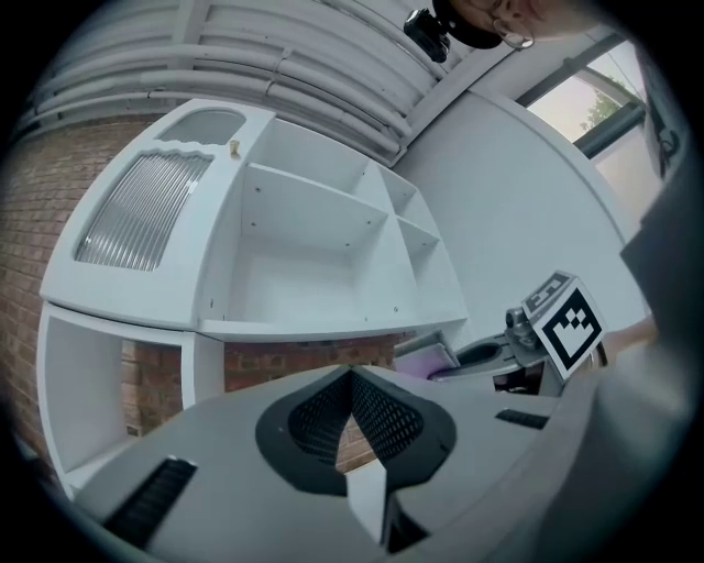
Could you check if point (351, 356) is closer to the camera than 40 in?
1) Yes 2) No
1

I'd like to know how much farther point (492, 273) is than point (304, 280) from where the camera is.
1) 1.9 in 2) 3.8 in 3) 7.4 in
3

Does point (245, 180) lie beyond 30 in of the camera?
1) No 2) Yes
1

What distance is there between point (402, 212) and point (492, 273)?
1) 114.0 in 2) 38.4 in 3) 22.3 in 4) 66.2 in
3

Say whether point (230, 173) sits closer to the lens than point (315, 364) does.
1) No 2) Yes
2

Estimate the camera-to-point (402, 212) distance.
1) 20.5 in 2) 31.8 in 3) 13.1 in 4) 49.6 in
2

